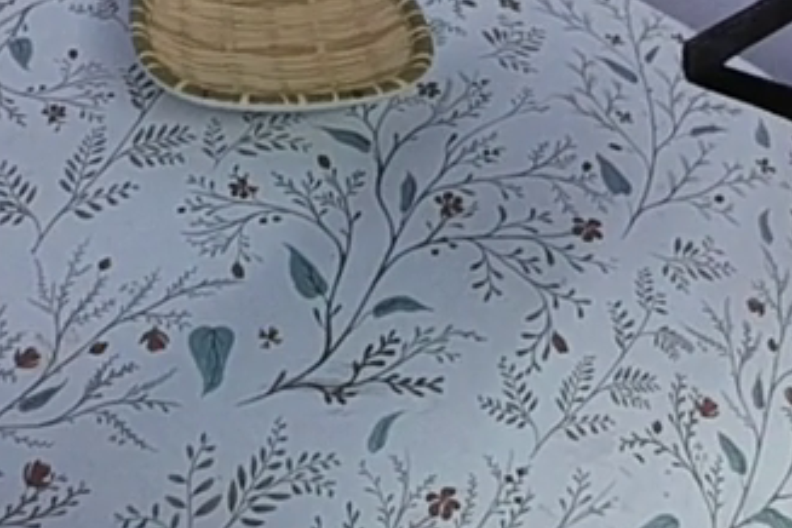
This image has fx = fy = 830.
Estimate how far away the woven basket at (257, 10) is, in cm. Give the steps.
Physical size ≈ 16.6 cm
Opposite edges: (131, 7), (422, 15)
Size in pixels = √((422 − 131)² + (15 − 7)²) = 291 px
Depth = focal length × physical size ÷ size in pixels = 830 × 16.6 ÷ 291 = 47.3 cm
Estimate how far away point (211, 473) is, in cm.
30.5
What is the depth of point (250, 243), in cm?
38.1
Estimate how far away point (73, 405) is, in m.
0.31
